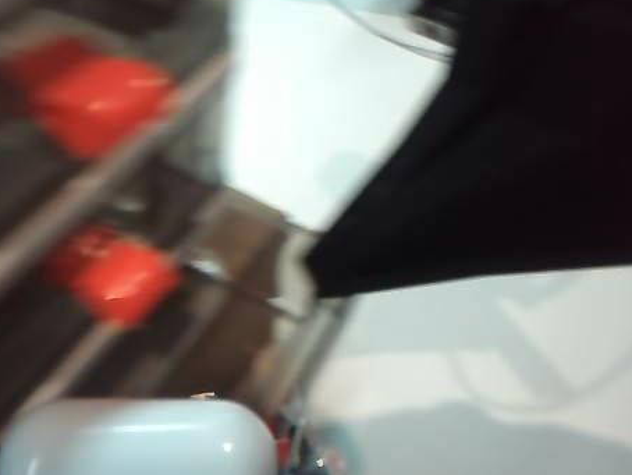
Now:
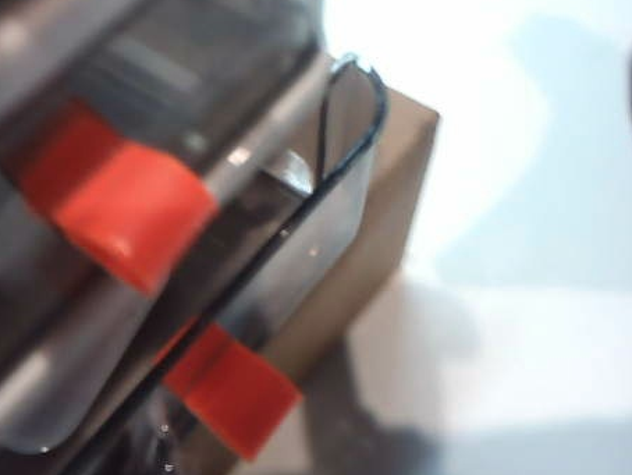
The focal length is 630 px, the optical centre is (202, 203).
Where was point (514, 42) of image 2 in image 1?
[338, 150]
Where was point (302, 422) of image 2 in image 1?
hidden
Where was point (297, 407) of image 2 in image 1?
hidden
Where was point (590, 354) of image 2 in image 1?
[410, 374]
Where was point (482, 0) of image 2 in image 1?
[313, 120]
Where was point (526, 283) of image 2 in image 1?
[361, 327]
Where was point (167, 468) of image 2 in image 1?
on the gripper
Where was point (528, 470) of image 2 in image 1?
[374, 466]
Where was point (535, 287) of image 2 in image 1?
[368, 329]
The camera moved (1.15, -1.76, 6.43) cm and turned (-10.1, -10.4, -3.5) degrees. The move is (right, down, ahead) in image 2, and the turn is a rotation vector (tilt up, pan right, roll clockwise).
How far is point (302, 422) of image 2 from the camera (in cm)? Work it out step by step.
In image 1: hidden, so can't triangulate
Depth by eye ~ 23.0 cm
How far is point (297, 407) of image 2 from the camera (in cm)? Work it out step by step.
In image 1: hidden, so can't triangulate
Depth by eye ~ 23.4 cm
